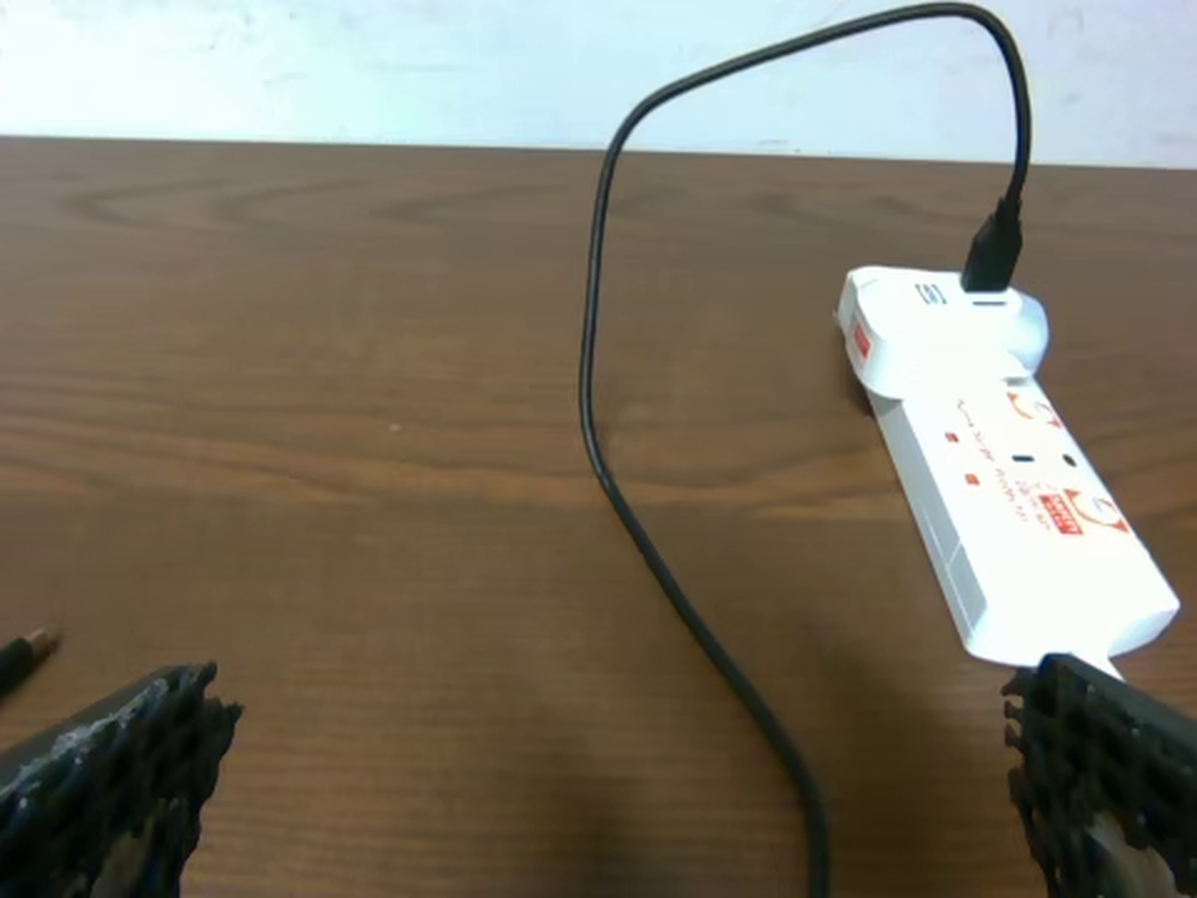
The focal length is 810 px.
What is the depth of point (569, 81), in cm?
53.9
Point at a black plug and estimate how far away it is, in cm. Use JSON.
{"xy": [998, 240], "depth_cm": 29.7}
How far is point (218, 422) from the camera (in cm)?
33.5
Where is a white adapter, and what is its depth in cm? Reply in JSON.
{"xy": [1053, 587], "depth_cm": 23.5}
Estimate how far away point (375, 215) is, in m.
0.483
